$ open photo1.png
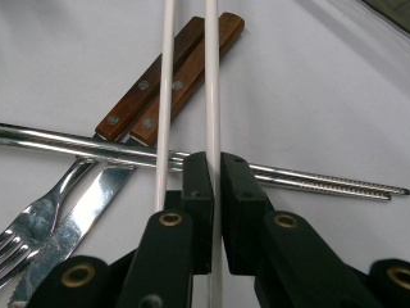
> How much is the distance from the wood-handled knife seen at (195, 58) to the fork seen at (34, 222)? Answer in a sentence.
distance from the wood-handled knife seen at (195, 58) to the fork seen at (34, 222) is roughly 12.2 cm
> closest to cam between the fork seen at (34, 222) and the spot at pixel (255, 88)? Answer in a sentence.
The nearer to the camera, of the fork seen at (34, 222) and the spot at pixel (255, 88), is the fork seen at (34, 222).
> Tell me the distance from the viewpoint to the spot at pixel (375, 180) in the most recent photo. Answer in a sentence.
The distance between the lens and the spot at pixel (375, 180) in the most recent photo is 13.5 cm.
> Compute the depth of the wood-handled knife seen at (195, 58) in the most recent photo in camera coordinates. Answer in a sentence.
The distance from the camera to the wood-handled knife seen at (195, 58) in the most recent photo is 15.9 cm.
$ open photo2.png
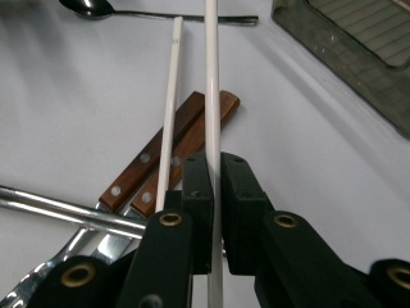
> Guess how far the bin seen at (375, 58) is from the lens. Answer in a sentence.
The camera depth at the bin seen at (375, 58) is 16.9 cm.
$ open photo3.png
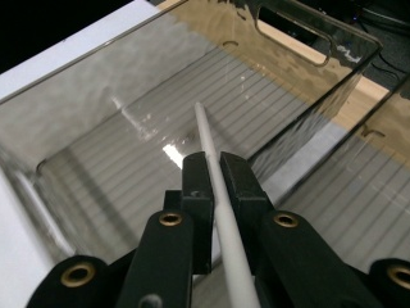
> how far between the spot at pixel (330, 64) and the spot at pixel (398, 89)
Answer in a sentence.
As the crow flies, the spot at pixel (330, 64) to the spot at pixel (398, 89) is 6.0 cm.
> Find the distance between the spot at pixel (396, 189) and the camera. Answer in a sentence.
The z-distance from the camera to the spot at pixel (396, 189) is 23.3 cm.
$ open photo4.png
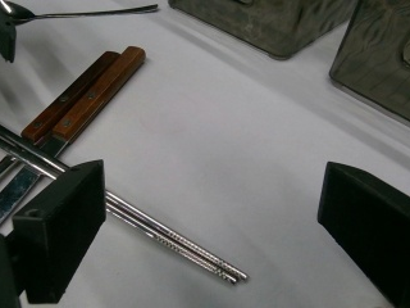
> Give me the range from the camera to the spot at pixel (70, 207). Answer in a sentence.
The camera is separated from the spot at pixel (70, 207) by 7.2 cm.
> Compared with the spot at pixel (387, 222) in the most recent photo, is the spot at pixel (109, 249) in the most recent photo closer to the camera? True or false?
false
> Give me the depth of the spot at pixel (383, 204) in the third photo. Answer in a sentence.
Looking through the camera, the spot at pixel (383, 204) in the third photo is about 22.7 cm away.
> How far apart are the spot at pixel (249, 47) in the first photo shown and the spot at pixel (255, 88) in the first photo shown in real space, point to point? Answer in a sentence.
Measured point to point, the spot at pixel (249, 47) in the first photo shown and the spot at pixel (255, 88) in the first photo shown are 3.0 cm apart.
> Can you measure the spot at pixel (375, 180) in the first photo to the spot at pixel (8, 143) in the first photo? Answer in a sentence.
Measured in 3D, the distance from the spot at pixel (375, 180) in the first photo to the spot at pixel (8, 143) in the first photo is 18.7 cm.
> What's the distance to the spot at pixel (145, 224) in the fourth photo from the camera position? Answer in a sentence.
The camera depth at the spot at pixel (145, 224) in the fourth photo is 13.9 cm.
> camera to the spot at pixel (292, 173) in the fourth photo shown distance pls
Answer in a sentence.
As far as I can tell, the spot at pixel (292, 173) in the fourth photo shown is 15.5 cm from the camera.
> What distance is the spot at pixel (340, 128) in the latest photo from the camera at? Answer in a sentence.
As far as I can tell, the spot at pixel (340, 128) in the latest photo is 17.3 cm from the camera.
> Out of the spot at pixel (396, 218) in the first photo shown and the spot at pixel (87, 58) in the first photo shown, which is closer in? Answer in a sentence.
Looking at the spot at pixel (396, 218) in the first photo shown and the spot at pixel (87, 58) in the first photo shown, the camera sits closer to the spot at pixel (396, 218) in the first photo shown.
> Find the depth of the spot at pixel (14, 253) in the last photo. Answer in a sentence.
The camera depth at the spot at pixel (14, 253) in the last photo is 6.1 cm.
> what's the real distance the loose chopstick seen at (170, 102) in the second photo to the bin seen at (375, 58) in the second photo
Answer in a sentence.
The segment joining the loose chopstick seen at (170, 102) in the second photo and the bin seen at (375, 58) in the second photo has a length of 12.6 cm.
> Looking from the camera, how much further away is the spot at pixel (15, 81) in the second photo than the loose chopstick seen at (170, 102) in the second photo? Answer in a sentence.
Along the optical axis, the spot at pixel (15, 81) in the second photo is offset behind the loose chopstick seen at (170, 102) in the second photo by 3.6 cm.
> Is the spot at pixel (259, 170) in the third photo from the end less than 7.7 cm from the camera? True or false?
false
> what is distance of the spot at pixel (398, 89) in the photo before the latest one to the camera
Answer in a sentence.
From where the picture was taken, the spot at pixel (398, 89) in the photo before the latest one is about 21.1 cm away.
